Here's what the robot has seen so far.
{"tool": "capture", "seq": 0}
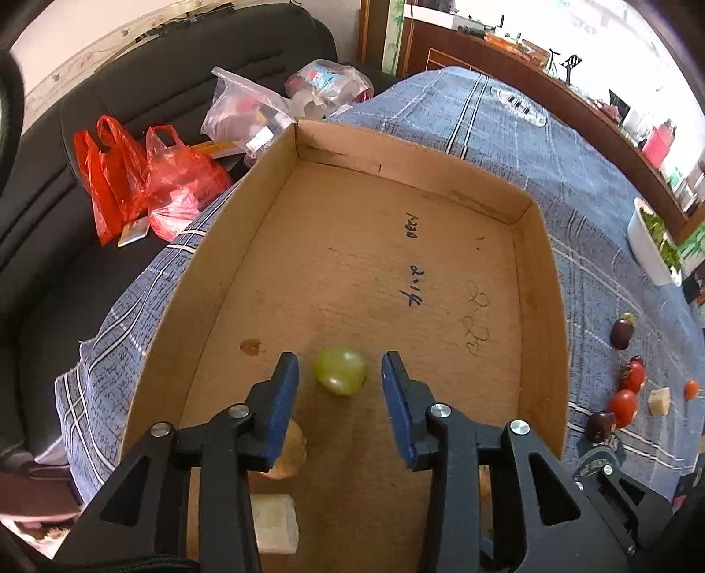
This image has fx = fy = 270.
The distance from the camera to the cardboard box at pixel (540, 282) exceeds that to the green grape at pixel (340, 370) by four centimetres.
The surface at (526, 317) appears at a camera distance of sixteen centimetres.
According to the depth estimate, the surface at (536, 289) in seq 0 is sixteen centimetres from the camera.
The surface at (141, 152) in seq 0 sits fifty-five centimetres from the camera.
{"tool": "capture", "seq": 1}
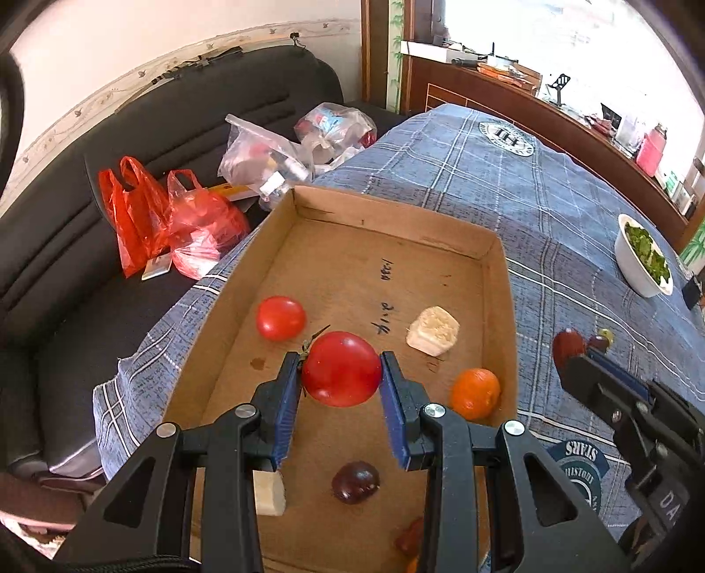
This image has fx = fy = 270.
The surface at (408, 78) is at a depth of eighty-seven centimetres.
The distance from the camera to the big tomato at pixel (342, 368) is ten centimetres.
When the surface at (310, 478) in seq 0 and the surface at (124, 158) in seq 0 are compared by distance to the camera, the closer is the surface at (310, 478) in seq 0.
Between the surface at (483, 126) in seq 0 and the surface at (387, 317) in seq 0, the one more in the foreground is the surface at (387, 317) in seq 0.
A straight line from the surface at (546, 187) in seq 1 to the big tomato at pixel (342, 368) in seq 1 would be forty-six centimetres long.
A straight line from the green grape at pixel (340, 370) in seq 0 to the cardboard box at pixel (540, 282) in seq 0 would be fifteen centimetres long.
